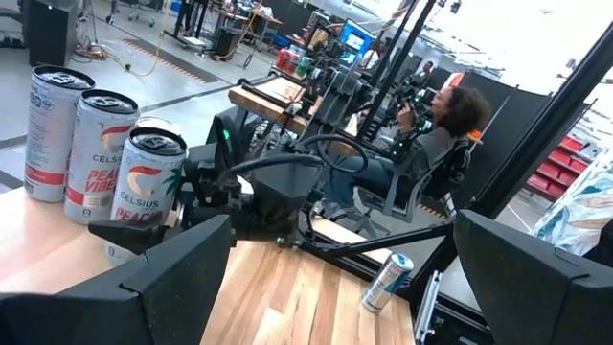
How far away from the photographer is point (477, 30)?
14.502 feet

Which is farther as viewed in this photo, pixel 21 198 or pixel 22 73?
pixel 22 73

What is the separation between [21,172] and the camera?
5.447 feet

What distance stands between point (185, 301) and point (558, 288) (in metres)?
0.085

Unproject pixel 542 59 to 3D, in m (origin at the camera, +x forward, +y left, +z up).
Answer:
(4.071, -3.106, 1.527)

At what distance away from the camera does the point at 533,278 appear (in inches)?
2.85

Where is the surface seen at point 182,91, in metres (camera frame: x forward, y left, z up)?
(3.518, 1.433, 0.950)

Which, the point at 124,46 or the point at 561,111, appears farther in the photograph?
the point at 124,46

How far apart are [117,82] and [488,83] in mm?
4268

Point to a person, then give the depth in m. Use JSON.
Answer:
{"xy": [441, 125], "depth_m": 1.761}

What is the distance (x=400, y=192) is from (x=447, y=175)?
11.17 inches

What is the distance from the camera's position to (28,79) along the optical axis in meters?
2.488

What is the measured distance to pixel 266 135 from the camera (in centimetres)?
284.0

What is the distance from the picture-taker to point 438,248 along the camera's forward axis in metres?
0.699

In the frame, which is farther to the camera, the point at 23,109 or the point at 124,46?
the point at 124,46

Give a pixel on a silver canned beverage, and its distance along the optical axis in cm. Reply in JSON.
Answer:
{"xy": [148, 182], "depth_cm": 31.1}

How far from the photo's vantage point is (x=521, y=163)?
0.592 metres

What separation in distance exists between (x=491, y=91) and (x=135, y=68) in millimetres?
4281

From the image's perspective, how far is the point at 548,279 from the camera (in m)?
0.068
